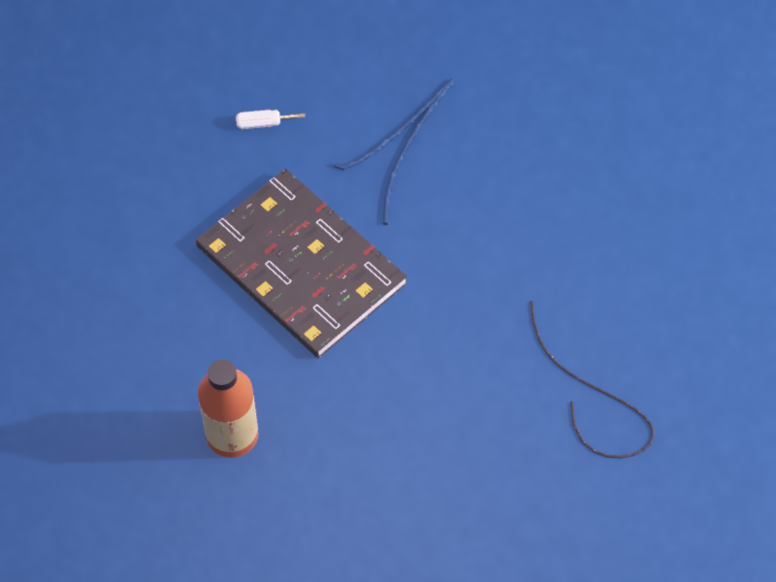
I'd like to know the distance between the book at (302, 262) and the screwdriver at (261, 118). No need to be exact. Write numbers in words.
Answer: twenty centimetres
Camera distance of the screwdriver at (261, 118)? No need to be exact. Write numbers in words.
Answer: two hundred forty-five centimetres
Tell me the distance between the camera and the book at (302, 262). No need to be exact. Write numbers in words.
Answer: two hundred thirty-five centimetres
Tell me how far into the scene point (153, 263) sits, measured from the camera. No need to be exact. Write numbers in words.
Answer: two hundred thirty-seven centimetres
Measure the straight-line distance from point (208, 420) to point (368, 312). No need to be exact. Write numbers in words.
Answer: twenty-five centimetres
Estimate the distance that separates point (328, 243) and point (227, 229). No need to be exact. Write numbers in words.
Answer: twelve centimetres
